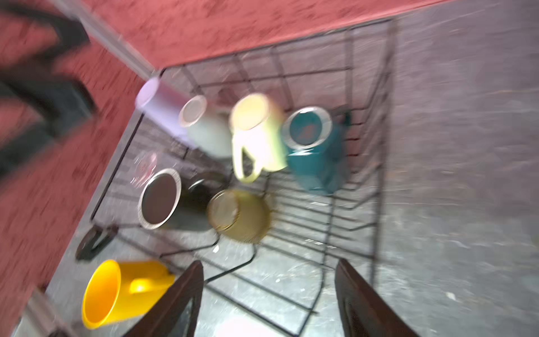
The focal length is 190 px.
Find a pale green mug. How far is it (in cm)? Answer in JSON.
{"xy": [256, 131], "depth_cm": 24.0}
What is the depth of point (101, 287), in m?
0.313
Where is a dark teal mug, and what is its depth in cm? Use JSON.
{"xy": [312, 146], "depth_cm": 18.8}
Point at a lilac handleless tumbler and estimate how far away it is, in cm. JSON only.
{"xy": [160, 105], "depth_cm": 33.2}
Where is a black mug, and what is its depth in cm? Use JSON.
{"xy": [160, 198], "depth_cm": 27.2}
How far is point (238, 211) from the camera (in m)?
0.237
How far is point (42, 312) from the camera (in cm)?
47.9
